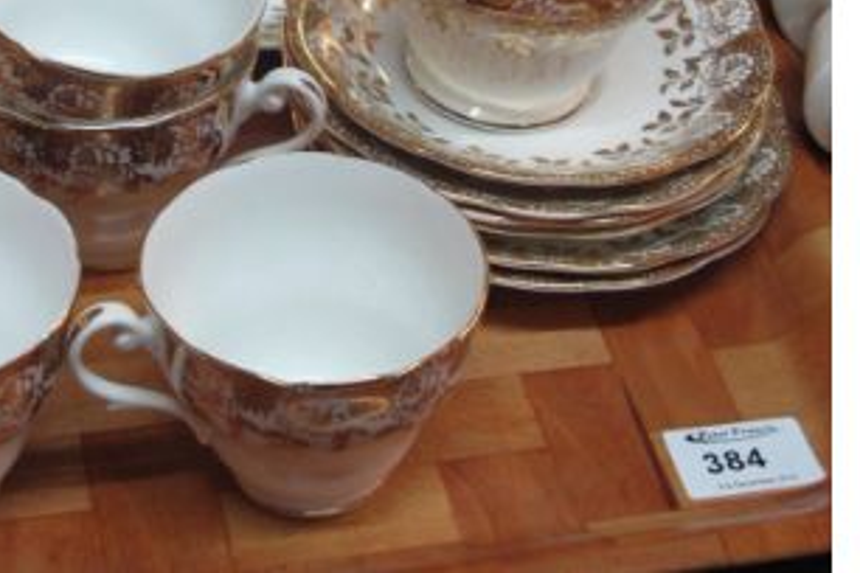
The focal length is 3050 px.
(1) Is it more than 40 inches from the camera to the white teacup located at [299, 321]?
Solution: No.
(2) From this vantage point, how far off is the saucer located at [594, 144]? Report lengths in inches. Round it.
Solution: About 32 inches.
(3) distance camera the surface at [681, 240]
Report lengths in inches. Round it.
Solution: About 32 inches.
